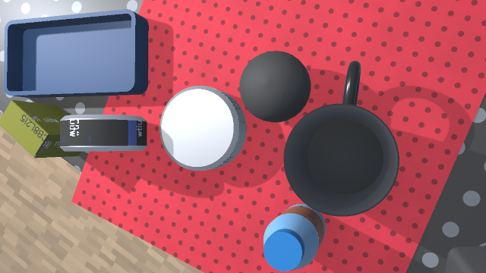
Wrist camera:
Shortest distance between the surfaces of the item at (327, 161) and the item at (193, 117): 5.8 centimetres
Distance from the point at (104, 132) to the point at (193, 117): 8.5 centimetres
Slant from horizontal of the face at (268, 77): 8 degrees
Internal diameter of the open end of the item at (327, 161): 8.8 centimetres
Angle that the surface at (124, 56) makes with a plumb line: 90 degrees
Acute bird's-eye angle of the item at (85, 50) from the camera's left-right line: 0 degrees
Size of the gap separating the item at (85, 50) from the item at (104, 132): 2.7 centimetres
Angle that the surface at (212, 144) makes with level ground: 0 degrees
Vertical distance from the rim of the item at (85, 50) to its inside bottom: 2.3 centimetres
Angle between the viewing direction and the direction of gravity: 17 degrees
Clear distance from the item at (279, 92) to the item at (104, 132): 10.6 centimetres
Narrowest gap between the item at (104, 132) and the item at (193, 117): 1.6 centimetres
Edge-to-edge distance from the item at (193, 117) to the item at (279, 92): 1.1 centimetres
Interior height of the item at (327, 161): 7.4 centimetres
